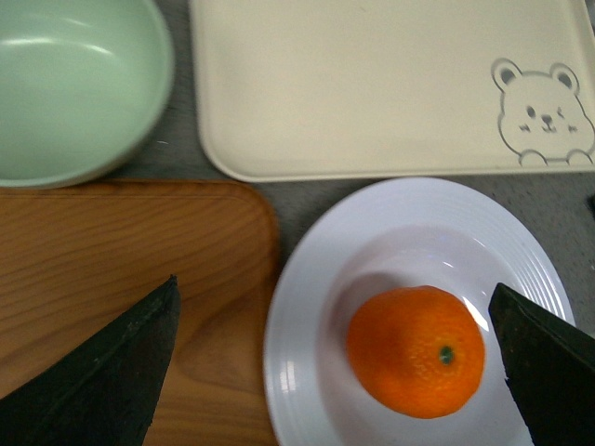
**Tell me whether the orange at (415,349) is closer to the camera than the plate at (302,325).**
Yes

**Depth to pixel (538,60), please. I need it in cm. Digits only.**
34.5

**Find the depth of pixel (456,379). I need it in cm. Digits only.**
17.7

